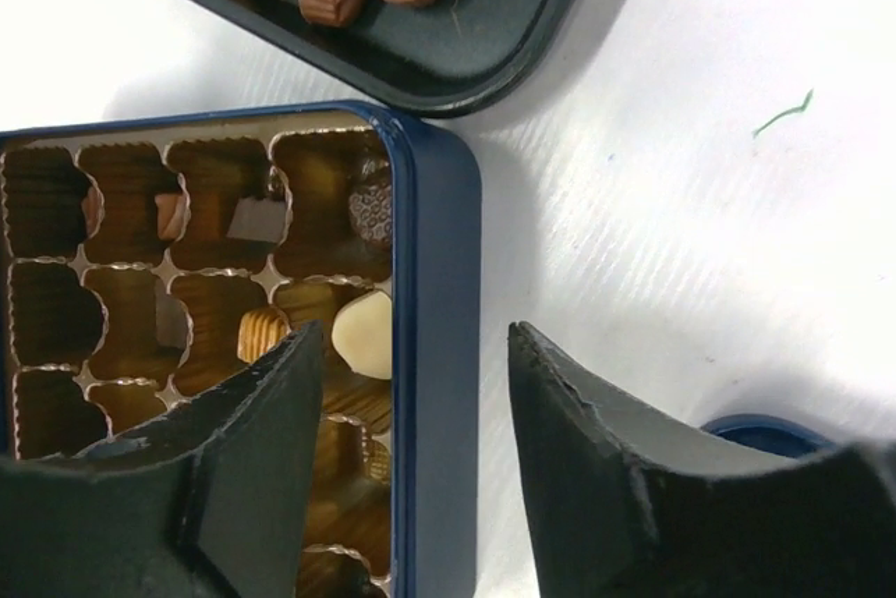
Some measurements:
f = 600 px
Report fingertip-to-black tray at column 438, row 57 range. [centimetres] 10.4 centimeters
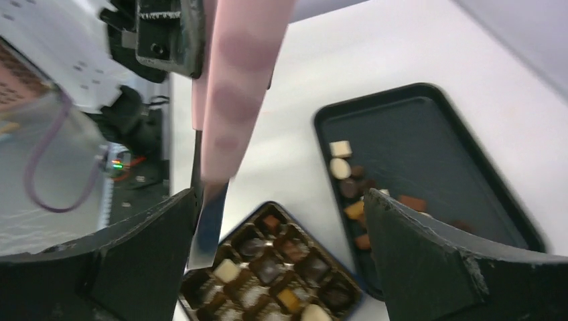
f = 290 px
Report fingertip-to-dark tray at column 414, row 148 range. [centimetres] 40.8 centimeters
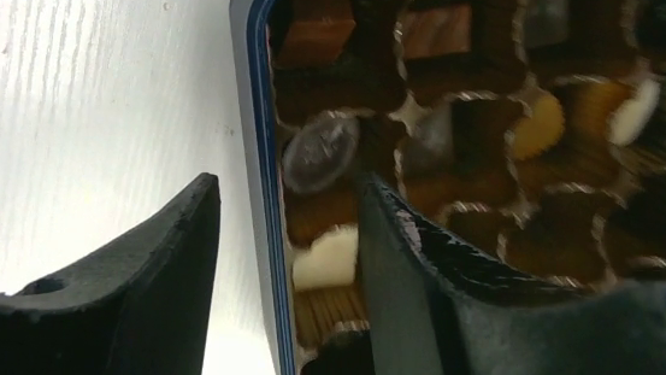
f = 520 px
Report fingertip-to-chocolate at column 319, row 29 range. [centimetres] 4.9 centimeters
